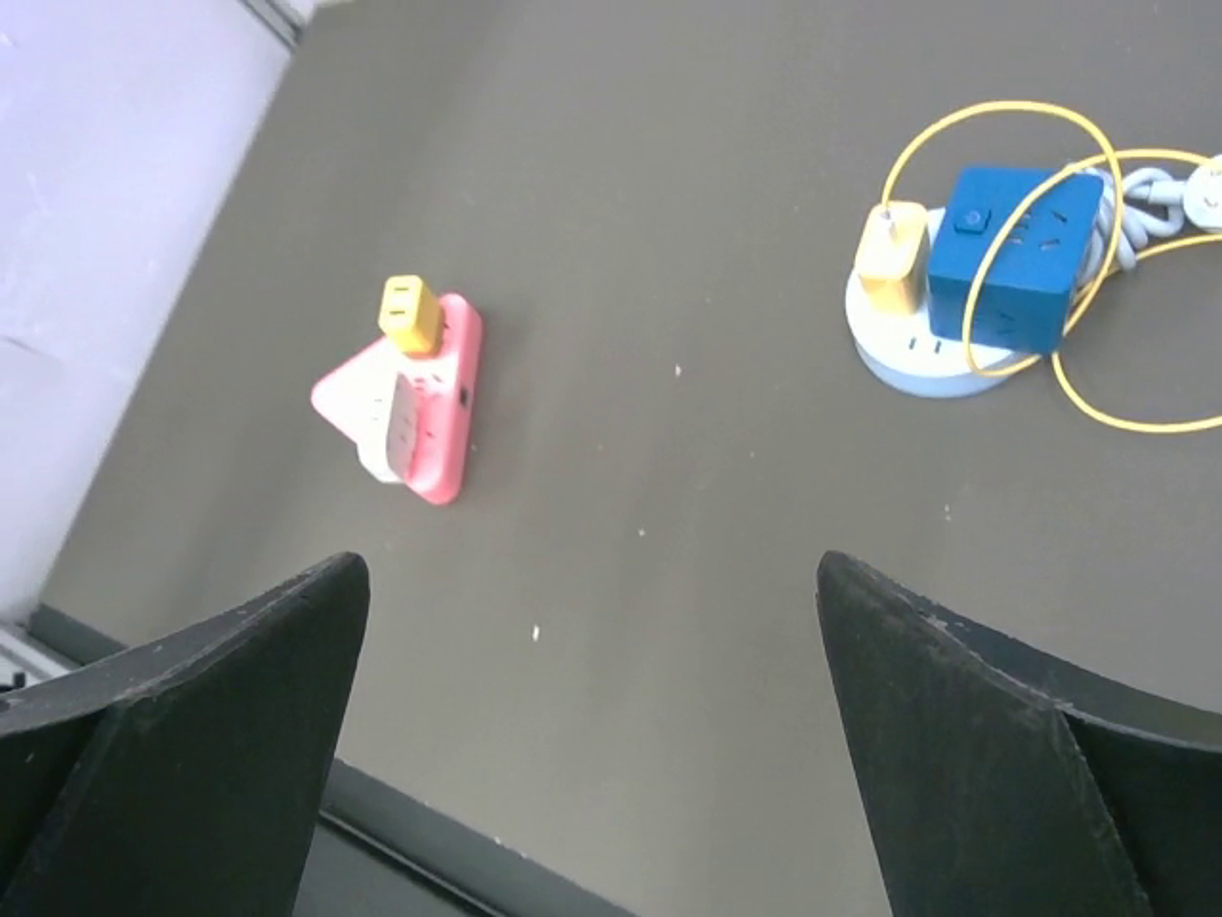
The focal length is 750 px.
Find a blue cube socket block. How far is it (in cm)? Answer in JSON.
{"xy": [1028, 285], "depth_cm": 31.1}
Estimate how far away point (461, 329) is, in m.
0.530
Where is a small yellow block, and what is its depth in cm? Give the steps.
Position in the image: (409, 319)
Edge pixels: (410, 276), (410, 356)
Span in pixels = 356 − 276 = 80 px
Real span ≈ 5.4 cm
Depth = focal length × real span / span in pixels = 750 × 5.4 / 80 = 50.6 cm
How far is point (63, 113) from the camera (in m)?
0.725
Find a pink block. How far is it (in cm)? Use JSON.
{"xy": [443, 381], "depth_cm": 51.9}
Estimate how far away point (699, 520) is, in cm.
43.7
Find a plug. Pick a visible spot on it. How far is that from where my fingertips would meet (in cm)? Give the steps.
Where the fingertips would meet: at (592, 566), depth ≈ 14.9 cm
Plug: at (892, 249), depth ≈ 36.1 cm
Ahead = object depth − fingertip depth = 36.1 − 14.9 = 21.2 cm
Right of the fingertips ≈ 14.0 cm
Down from the fingertips ≈ -12.5 cm
Total distance = √(ahead² + right² + down²) = √(21.2² + 14.0² + (-12.5)²) = 28.3 cm
